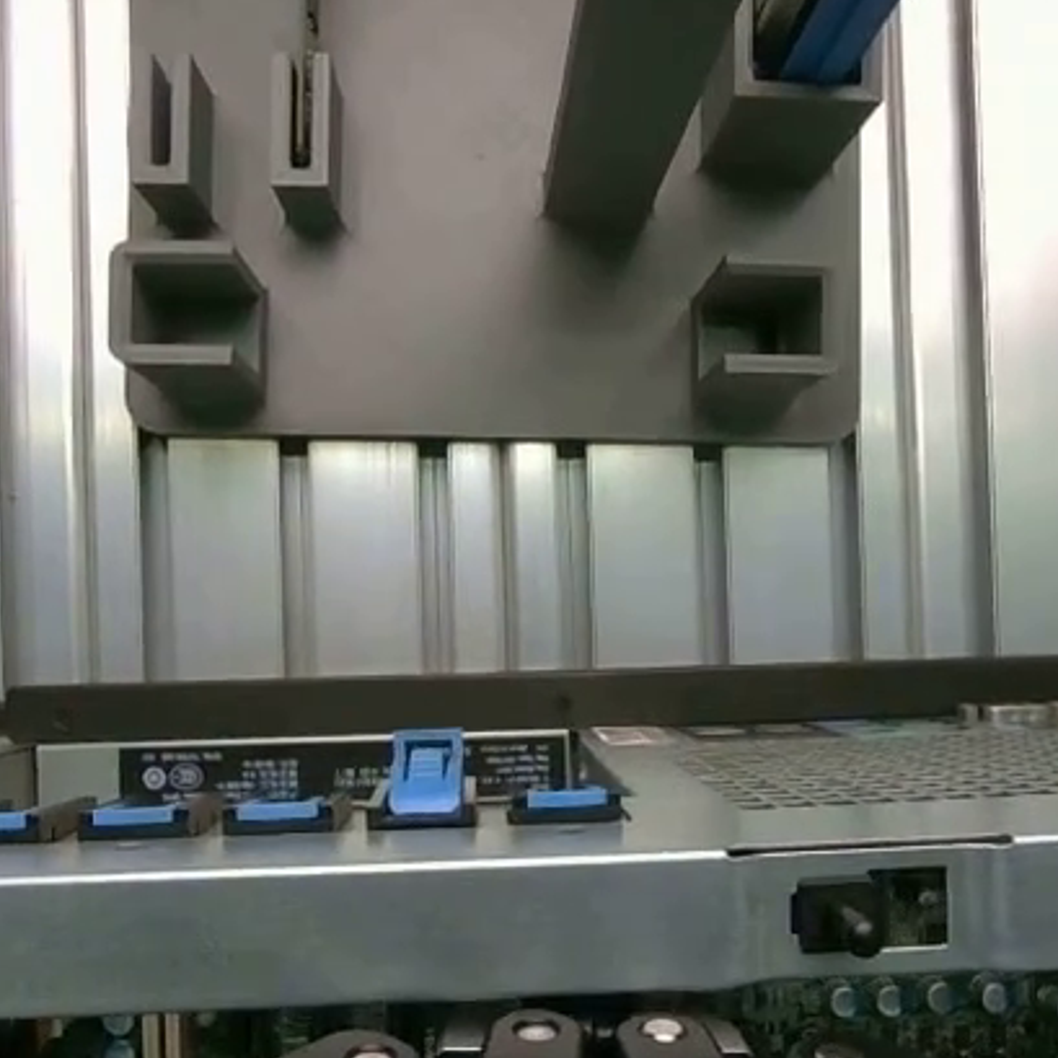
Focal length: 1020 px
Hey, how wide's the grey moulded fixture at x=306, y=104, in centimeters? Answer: For the grey moulded fixture at x=306, y=104, the width is 1.8 centimeters.
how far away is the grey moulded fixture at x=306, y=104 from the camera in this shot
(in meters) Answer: In camera coordinates, the grey moulded fixture at x=306, y=104 has a depth of 0.269 meters.
